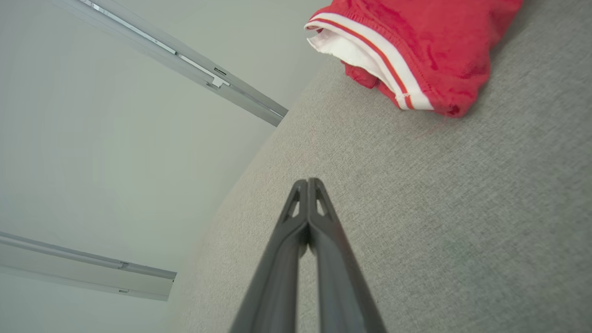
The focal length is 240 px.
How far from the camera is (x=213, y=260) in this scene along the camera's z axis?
16.90 inches

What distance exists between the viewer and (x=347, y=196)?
21.5 centimetres

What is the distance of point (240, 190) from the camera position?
18.36 inches

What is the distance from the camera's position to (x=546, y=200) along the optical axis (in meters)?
0.110

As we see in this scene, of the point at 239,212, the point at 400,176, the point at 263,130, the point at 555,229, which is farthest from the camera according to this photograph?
the point at 263,130

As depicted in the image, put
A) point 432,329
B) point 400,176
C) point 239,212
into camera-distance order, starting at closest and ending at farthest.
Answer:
point 432,329 → point 400,176 → point 239,212

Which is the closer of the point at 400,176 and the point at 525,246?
the point at 525,246

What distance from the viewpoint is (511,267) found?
112 millimetres

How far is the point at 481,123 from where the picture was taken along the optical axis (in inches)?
5.82

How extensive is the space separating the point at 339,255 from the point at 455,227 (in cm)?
10.9

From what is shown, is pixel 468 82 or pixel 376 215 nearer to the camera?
pixel 468 82

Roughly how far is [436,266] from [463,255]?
1.6cm

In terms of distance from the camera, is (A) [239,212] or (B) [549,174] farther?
(A) [239,212]

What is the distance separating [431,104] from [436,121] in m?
0.034

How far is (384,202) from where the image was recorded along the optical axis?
181 mm

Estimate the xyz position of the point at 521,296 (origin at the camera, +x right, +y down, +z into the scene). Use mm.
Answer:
(106, 61, 105)

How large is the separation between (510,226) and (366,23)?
6.57 inches

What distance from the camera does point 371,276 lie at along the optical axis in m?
0.167

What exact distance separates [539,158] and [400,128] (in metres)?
0.093

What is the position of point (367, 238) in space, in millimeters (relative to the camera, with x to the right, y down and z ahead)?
(55, 55, 182)

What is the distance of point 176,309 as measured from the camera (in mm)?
497

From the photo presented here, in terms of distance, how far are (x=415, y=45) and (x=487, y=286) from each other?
151mm

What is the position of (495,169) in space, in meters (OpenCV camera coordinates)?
(0.114, 0.002, 0.133)
